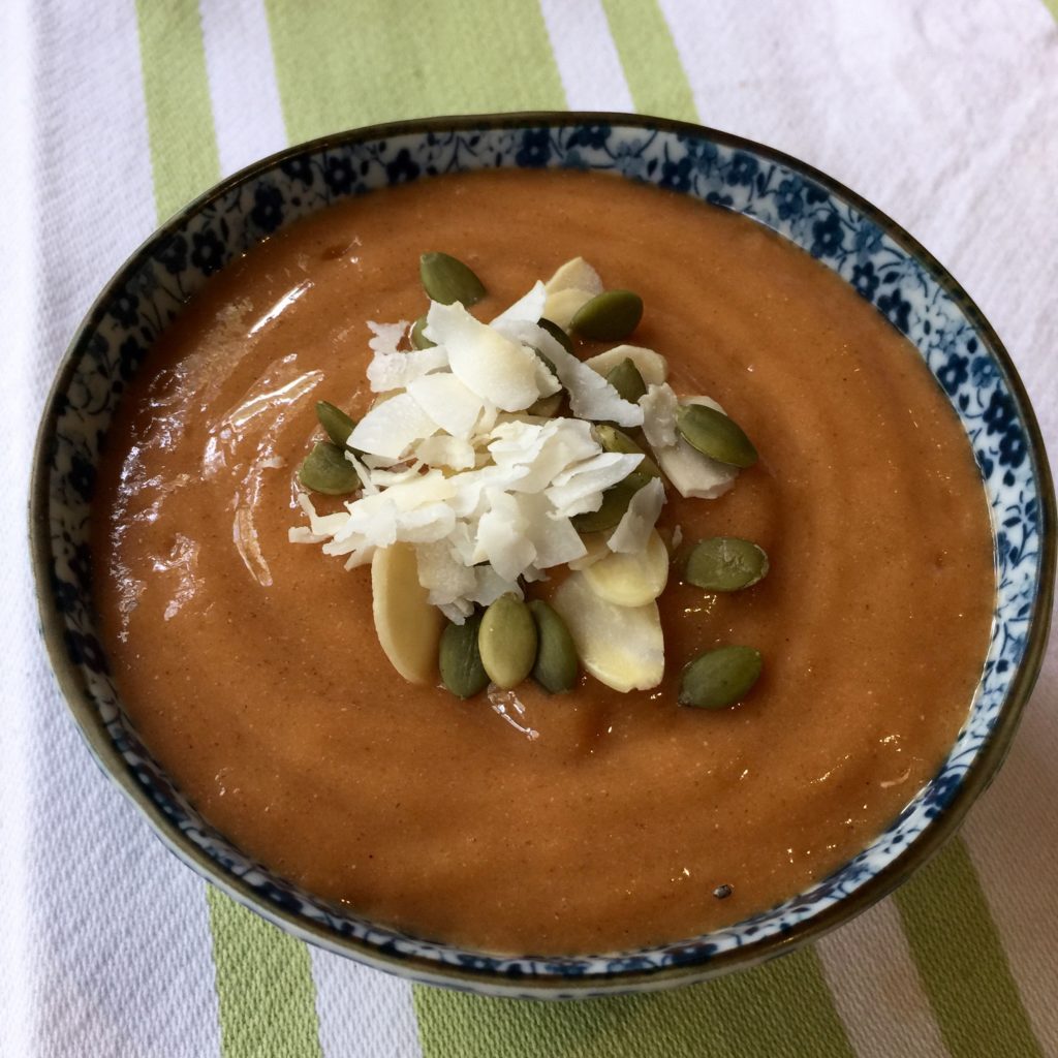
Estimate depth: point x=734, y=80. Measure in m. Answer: 0.280 m
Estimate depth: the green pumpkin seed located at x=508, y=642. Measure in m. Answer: 0.198 m
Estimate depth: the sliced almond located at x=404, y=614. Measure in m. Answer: 0.200 m
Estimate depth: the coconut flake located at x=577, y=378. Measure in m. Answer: 0.212 m
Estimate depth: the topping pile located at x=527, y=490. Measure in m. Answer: 0.200 m
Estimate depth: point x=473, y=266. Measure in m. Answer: 0.232 m
